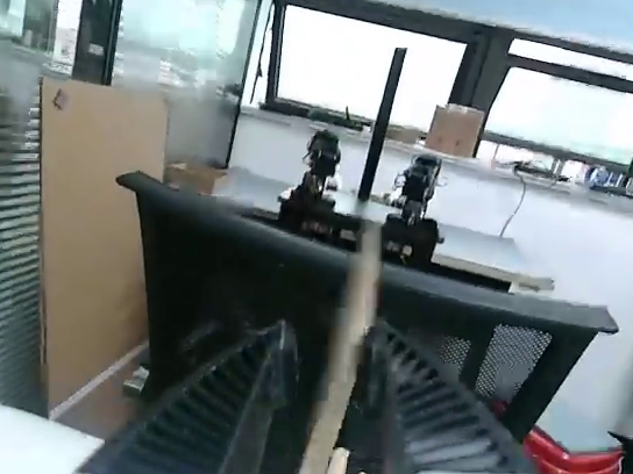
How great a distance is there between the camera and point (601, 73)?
215.2 centimetres

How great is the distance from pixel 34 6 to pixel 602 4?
2.01 meters

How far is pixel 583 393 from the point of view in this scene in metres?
2.35

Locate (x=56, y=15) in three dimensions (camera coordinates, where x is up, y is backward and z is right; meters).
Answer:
(0.452, -1.095, -0.531)

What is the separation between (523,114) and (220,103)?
4.156 feet

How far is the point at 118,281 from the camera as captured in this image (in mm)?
1362

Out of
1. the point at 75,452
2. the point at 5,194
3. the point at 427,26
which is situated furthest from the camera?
the point at 427,26

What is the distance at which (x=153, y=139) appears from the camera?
1424 millimetres

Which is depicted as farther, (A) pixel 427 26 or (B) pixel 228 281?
(A) pixel 427 26

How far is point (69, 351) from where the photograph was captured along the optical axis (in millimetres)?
1212

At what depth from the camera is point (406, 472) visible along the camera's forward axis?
0.08 m

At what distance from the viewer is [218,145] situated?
6.812 feet

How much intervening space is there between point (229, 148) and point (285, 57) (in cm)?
52.3

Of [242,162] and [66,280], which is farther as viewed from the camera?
[242,162]

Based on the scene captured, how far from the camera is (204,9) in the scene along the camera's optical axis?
173.0 cm

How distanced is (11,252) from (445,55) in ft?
6.12

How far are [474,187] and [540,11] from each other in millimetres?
737

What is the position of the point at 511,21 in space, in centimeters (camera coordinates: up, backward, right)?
(87.5, -215.5, 79.0)

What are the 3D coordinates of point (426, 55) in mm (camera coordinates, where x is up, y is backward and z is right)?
(786, -2293, 475)

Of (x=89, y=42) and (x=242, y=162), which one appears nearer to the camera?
(x=89, y=42)

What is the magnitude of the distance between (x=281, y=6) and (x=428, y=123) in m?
0.83

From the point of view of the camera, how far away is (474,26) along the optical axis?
221.0 centimetres

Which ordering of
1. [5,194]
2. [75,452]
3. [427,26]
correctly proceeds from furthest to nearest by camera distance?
[427,26], [5,194], [75,452]
